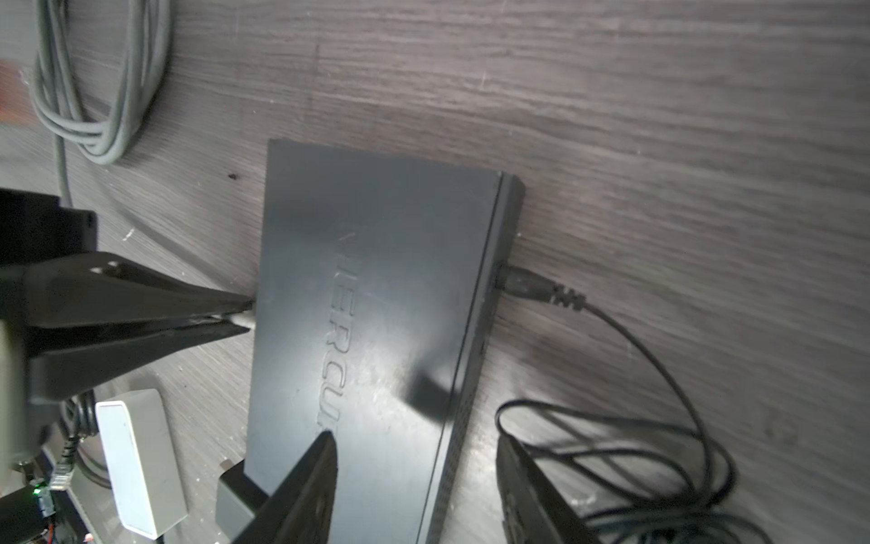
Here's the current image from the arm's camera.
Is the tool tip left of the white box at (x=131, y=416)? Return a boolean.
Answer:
False
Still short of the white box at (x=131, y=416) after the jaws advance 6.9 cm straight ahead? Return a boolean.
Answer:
True
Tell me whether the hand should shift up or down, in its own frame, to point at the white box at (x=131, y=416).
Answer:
Down
